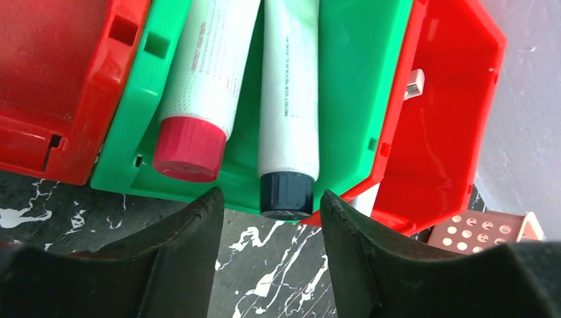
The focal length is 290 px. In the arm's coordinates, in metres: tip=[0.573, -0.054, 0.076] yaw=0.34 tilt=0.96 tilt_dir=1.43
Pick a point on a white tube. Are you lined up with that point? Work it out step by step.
White tube: pixel (289, 145)
Spot straight below the gripper: (270, 195)
Error right in the image: about 0.004 m
Error up in the image: about 0.026 m
Image right, in the arm's axes = (cos(yaw), sin(yaw)) = (cos(0.34), sin(0.34)) = (0.943, 0.333)
Image up, in the arm's axes = (-sin(yaw), cos(yaw)) = (-0.333, 0.943)
Move = error right * image right + error up * image up = 0.004 * (0.943, 0.333) + 0.026 * (-0.333, 0.943) = (-0.005, 0.026) m
Goal = tip + move = (0.573, -0.054) + (-0.005, 0.026) = (0.568, -0.028) m
Distance to move = sqrt((-0.005)^2 + 0.026^2) = 0.026 m
Lined up (within 0.02 m)? 0.026 >= 0.02, so no
